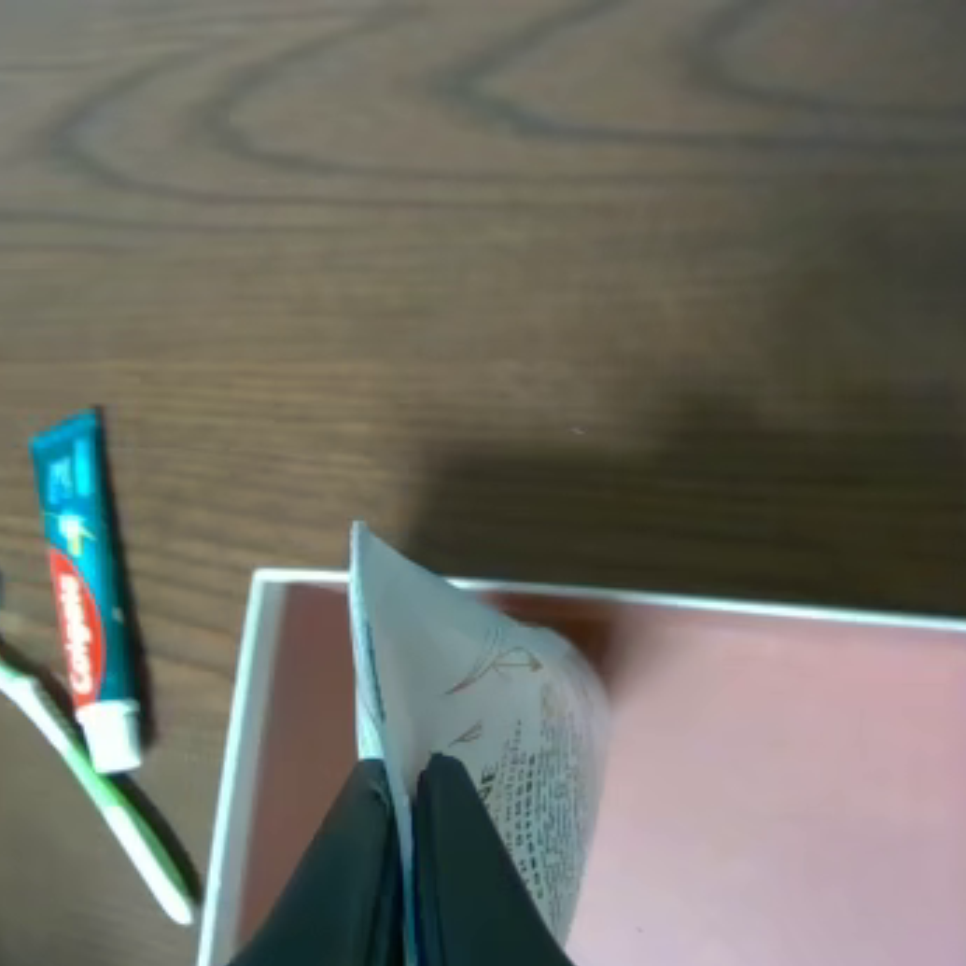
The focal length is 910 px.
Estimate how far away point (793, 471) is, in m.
0.286
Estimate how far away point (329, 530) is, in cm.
33.9
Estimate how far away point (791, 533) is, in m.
0.283
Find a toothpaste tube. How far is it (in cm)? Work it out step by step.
Pixel: (68, 446)
Edges: (64, 422), (110, 772)
Size in the image = √((110 − 64)² + (772 − 422)²) = 353 px
Actual size ≈ 14.5 cm
Distance = focal length × actual size ÷ size in the image = 910 × 14.5 ÷ 353 = 37.4 cm
